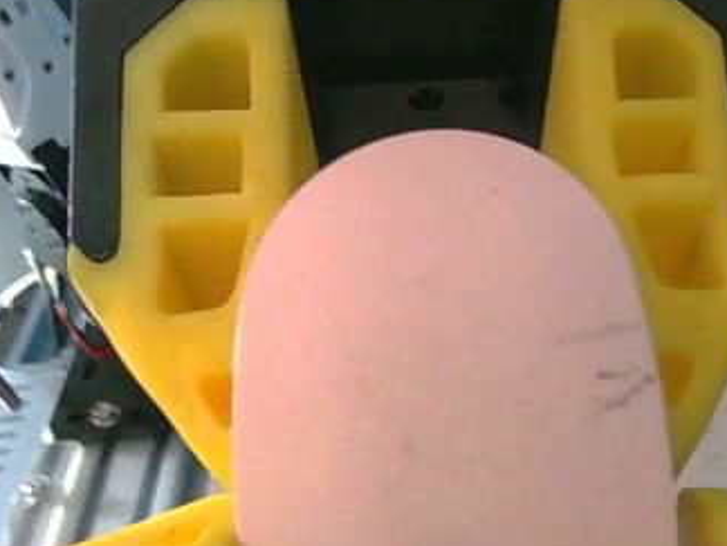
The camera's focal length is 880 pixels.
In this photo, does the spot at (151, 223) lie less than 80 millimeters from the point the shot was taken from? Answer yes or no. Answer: no
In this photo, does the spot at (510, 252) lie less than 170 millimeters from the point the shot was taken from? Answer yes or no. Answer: yes
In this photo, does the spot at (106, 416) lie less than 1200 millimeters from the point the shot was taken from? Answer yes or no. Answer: yes
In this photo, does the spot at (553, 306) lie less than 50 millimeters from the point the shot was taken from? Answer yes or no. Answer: no
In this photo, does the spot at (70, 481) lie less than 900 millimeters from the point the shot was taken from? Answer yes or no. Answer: yes
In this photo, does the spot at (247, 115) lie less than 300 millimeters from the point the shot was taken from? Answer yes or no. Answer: yes
